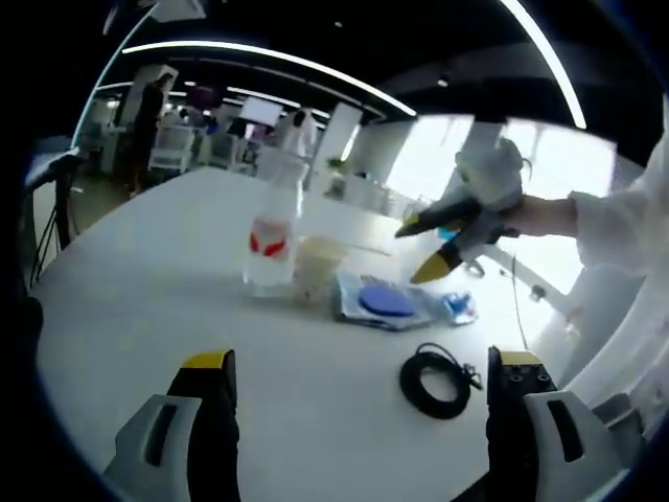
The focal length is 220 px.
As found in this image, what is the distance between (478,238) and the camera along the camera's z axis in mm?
232

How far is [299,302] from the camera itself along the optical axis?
0.30m

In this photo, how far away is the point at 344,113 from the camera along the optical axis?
491.7 cm

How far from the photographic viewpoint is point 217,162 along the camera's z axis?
210.4 centimetres

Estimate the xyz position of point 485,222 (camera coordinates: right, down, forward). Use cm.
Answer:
(15.5, -4.1, 23.0)

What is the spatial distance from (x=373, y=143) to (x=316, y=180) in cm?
271.5

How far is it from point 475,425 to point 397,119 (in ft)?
18.33

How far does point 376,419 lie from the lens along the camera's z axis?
6.84 inches

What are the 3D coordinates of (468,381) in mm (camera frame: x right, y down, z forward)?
(157, 172, 243)

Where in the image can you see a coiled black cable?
[436, 381]

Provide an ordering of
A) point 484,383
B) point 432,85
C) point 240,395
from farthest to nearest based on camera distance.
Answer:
point 432,85
point 484,383
point 240,395

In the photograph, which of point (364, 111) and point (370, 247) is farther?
point (364, 111)

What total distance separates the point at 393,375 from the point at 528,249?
2.49 metres

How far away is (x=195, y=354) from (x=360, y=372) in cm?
17.6

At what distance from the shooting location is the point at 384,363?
9.99 inches

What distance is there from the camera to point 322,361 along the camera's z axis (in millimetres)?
222

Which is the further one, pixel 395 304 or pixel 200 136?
pixel 200 136

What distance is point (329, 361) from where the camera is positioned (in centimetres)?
22.7
